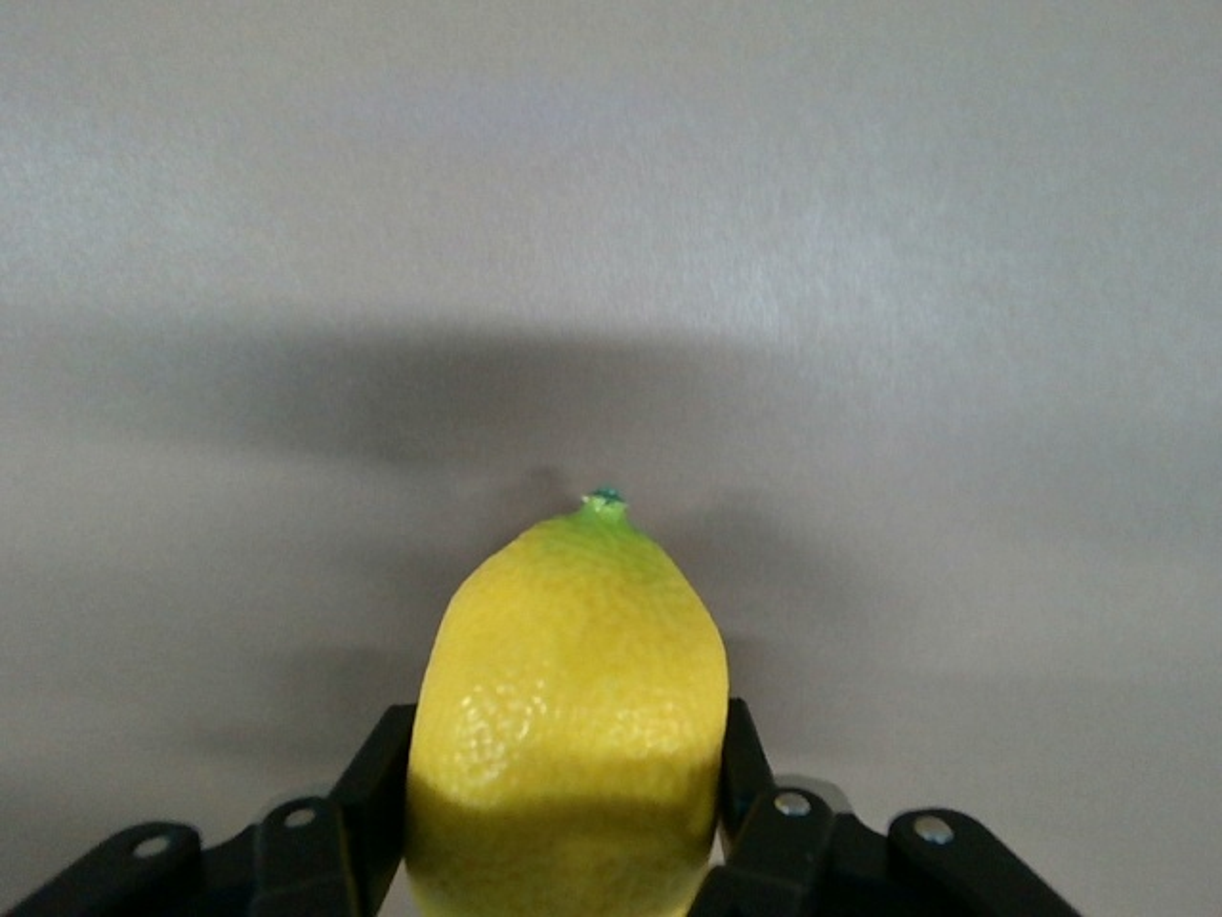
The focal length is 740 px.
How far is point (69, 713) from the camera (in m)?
0.197
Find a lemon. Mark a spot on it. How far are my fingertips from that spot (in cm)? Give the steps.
Where the fingertips would meet: at (566, 730), depth: about 16.4 cm
Lemon: at (566, 759), depth: about 11.7 cm
Forward = object depth - fingertip depth = 11.7 - 16.4 = -4.7 cm
Right of the fingertips: about 0.3 cm
Down from the fingertips: about -1.3 cm
Distance = sqrt(forward^2 + right^2 + down^2) = sqrt((-4.7)^2 + 0.3^2 + (-1.3)^2) = 4.9 cm
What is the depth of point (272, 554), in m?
0.187
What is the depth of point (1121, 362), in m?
0.171
